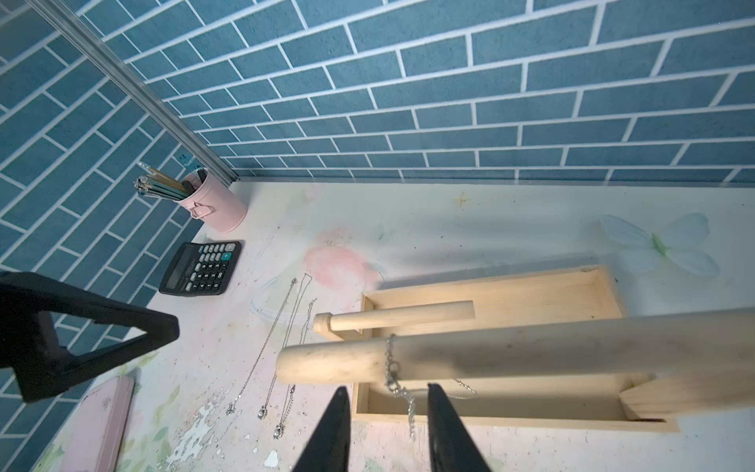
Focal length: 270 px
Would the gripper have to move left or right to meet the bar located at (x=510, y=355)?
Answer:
It's right for the bar located at (x=510, y=355).
